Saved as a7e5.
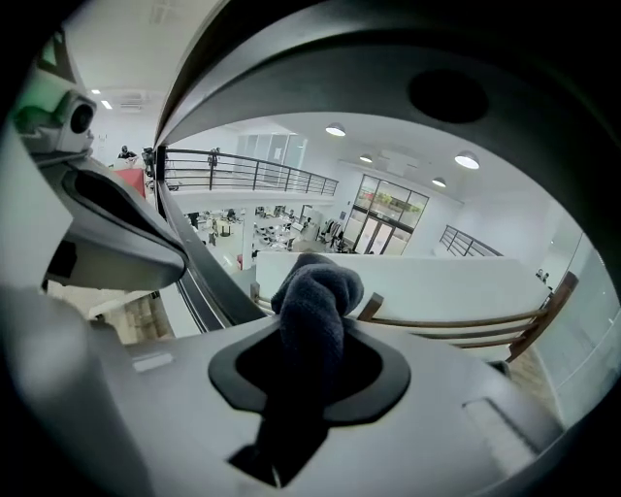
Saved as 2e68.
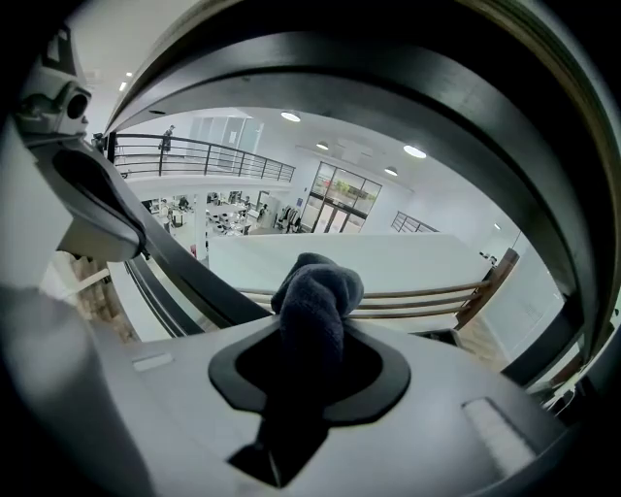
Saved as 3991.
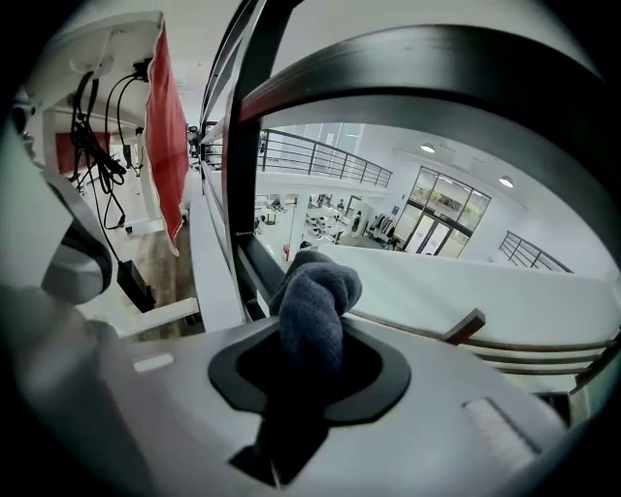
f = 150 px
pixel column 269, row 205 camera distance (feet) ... 24.3
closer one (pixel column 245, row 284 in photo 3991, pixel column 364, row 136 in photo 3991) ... pixel column 245, row 284 in photo 3991
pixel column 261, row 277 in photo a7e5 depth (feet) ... 9.0
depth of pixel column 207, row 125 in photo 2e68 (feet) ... 15.1
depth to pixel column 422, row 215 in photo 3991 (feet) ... 19.3
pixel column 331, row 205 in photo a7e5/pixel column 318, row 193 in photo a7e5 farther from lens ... pixel column 331, row 205 in photo a7e5
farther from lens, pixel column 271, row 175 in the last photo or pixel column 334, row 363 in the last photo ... pixel column 271, row 175 in the last photo
